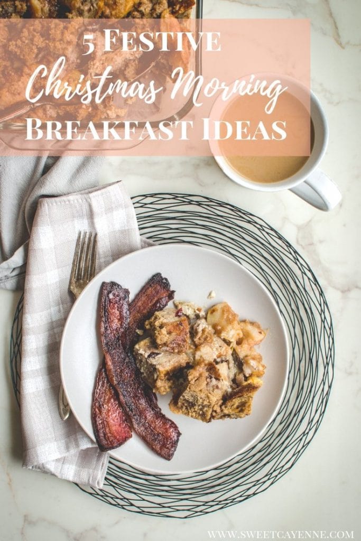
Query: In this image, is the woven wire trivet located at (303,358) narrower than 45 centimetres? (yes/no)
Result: yes
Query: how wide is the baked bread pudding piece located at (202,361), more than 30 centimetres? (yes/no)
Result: no
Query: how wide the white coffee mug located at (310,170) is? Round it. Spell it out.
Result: nine centimetres
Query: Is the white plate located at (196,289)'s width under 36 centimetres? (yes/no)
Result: yes
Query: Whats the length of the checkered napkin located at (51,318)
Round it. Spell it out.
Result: twenty-eight centimetres
